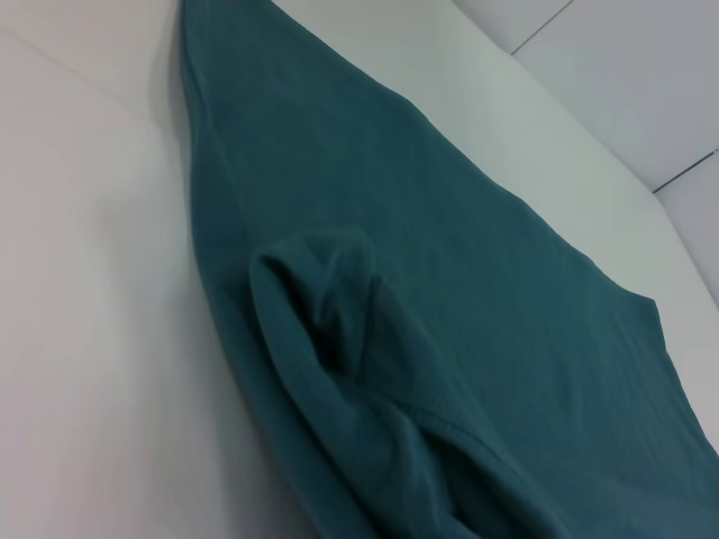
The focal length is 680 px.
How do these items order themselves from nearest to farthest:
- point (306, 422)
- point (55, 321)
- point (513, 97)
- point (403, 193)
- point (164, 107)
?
point (55, 321), point (306, 422), point (164, 107), point (403, 193), point (513, 97)

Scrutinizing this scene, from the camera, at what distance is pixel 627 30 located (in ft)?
2.908

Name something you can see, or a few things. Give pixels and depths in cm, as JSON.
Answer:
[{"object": "shirt", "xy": [449, 292], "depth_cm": 40.0}]

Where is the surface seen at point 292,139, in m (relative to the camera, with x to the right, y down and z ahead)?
(-0.032, -0.072, 0.366)

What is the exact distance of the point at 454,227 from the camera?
18.04 inches

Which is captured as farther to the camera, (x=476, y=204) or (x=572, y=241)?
(x=572, y=241)

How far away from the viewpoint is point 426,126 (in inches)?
20.56

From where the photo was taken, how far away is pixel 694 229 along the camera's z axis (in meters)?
1.019

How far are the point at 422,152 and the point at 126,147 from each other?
261mm

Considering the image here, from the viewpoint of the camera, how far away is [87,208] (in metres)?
0.241

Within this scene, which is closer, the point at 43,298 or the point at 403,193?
the point at 43,298

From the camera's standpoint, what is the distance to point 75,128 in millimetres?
259

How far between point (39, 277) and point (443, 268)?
0.250m

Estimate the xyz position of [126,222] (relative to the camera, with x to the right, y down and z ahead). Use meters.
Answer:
(-0.082, -0.019, 0.250)

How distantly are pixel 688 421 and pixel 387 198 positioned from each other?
0.344 meters

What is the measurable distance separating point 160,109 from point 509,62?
0.664 metres

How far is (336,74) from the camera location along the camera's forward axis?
454 millimetres

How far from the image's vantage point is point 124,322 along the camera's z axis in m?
0.224
